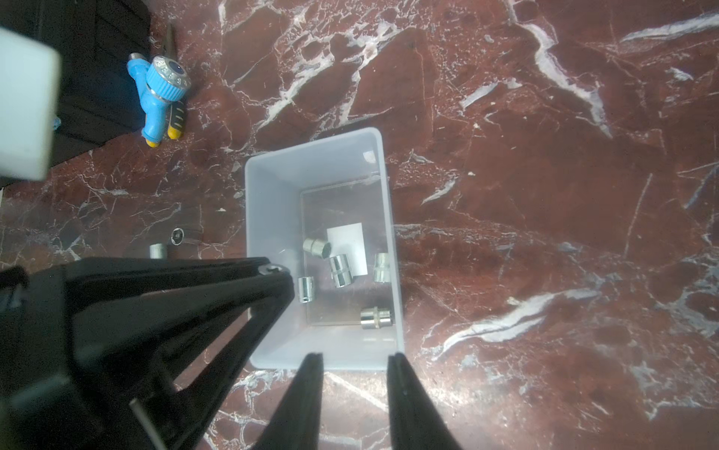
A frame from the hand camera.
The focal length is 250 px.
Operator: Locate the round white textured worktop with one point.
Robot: No round white textured worktop in view.
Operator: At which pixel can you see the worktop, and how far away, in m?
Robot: (545, 195), 0.201 m
